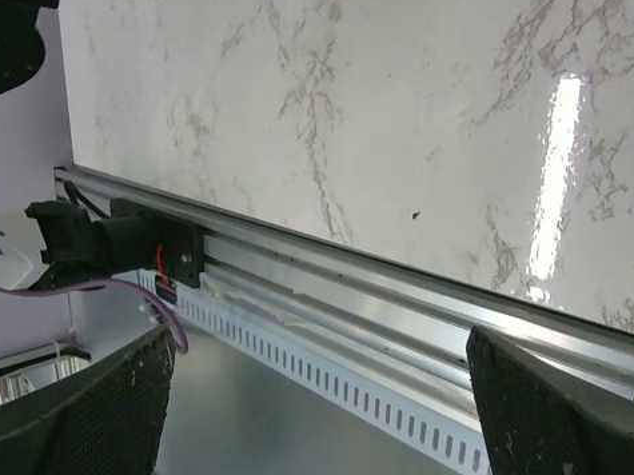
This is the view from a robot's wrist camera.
### Between the point at column 527, row 262 and the point at column 190, row 386, what's closest to the camera?
[a] the point at column 190, row 386
[b] the point at column 527, row 262
[b] the point at column 527, row 262

### Of the two, the point at column 373, row 411 and the point at column 214, row 15, which is closest to the camera?
[a] the point at column 214, row 15
[b] the point at column 373, row 411
[b] the point at column 373, row 411

### Compared to the point at column 585, row 92, how much farther from the lens is the point at column 346, row 342?
[a] 0.648 meters
[b] 0.148 meters
[c] 1.353 meters
[d] 0.310 meters
[b] 0.148 meters

### What's the z-distance of the point at column 346, row 206 from the camera?
[a] 0.400 meters
[b] 0.725 meters
[a] 0.400 meters

### The point at column 527, row 262 to the point at column 214, row 15, how far?
[a] 0.108 meters
[b] 0.347 meters
[c] 0.194 meters
[b] 0.347 meters

